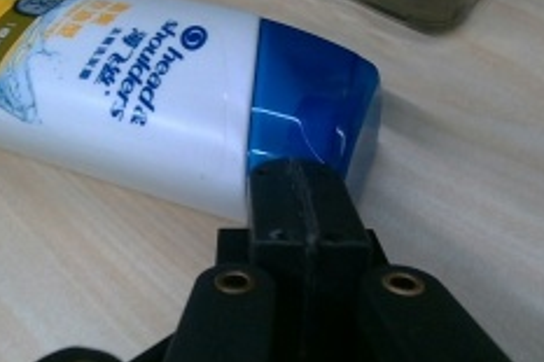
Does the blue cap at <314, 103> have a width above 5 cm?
No
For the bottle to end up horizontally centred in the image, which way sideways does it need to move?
right
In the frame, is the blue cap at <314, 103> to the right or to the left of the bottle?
right
